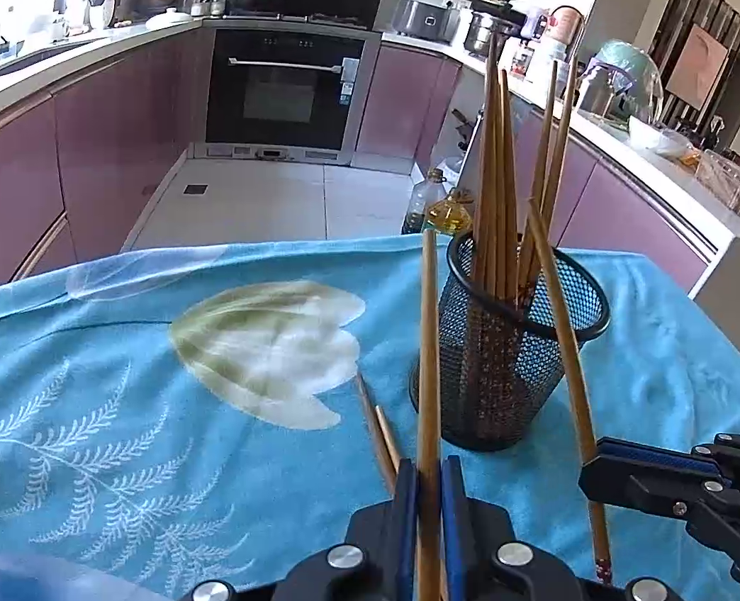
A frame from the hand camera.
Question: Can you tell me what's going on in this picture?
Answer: Black gripper jaws hold a wooden chopstick above a table with a blue patterned cloth, beside a black mesh holder of chopsticks, with a kitchen in the background.

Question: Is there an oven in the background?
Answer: Yes, there is a built-in oven at the back of the kitchen.

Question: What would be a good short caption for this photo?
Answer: Robot gripper sorting chopsticks in a kitchen

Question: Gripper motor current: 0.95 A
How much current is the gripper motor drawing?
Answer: 0.95 A

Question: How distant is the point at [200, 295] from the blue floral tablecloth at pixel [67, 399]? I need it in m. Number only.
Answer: 0.12

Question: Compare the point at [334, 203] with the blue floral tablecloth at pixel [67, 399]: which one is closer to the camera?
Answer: blue floral tablecloth at pixel [67, 399]

